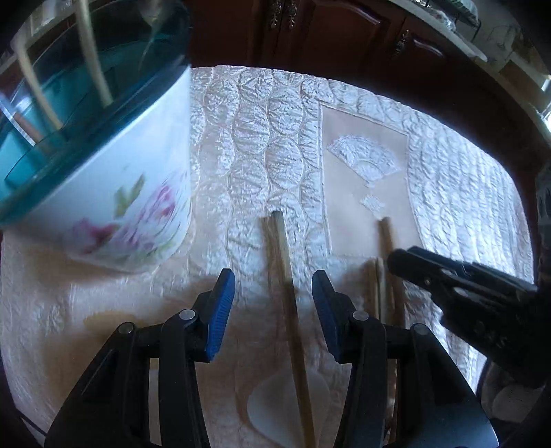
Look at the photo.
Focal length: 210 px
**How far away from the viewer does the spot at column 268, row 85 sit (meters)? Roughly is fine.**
It's roughly 0.16 meters from the lens.

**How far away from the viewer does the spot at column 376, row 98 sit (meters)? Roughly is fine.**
It's roughly 0.17 meters from the lens.

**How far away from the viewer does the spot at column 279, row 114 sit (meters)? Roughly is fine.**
It's roughly 0.16 meters from the lens.

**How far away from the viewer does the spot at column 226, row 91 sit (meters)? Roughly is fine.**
It's roughly 0.15 meters from the lens.

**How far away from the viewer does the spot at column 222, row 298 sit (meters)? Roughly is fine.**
It's roughly 0.09 meters from the lens.

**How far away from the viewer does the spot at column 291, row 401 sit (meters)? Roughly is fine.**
It's roughly 0.10 meters from the lens.

